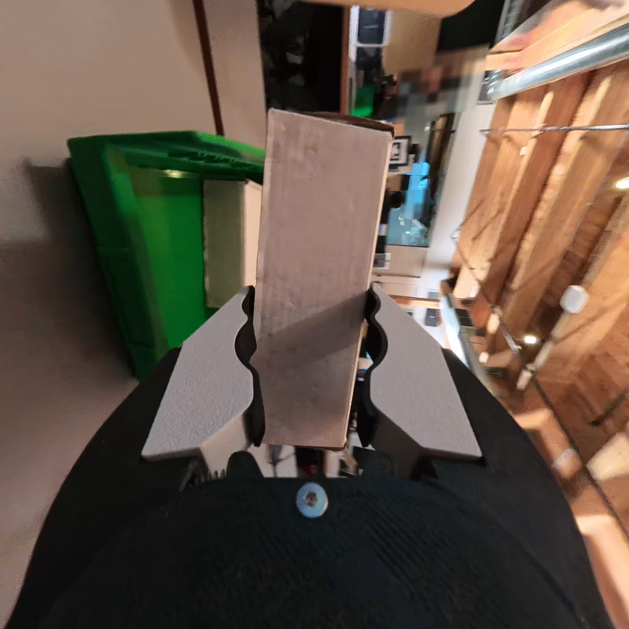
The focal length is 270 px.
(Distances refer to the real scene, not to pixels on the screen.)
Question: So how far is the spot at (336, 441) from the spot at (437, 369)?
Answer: It comes to 8.0 cm.

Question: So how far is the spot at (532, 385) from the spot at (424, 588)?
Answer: It comes to 488.1 cm.

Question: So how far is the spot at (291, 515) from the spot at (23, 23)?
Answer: It comes to 27.5 cm.

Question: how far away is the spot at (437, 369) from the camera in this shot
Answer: Depth: 8.3 cm.

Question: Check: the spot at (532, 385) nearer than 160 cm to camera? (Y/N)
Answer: N

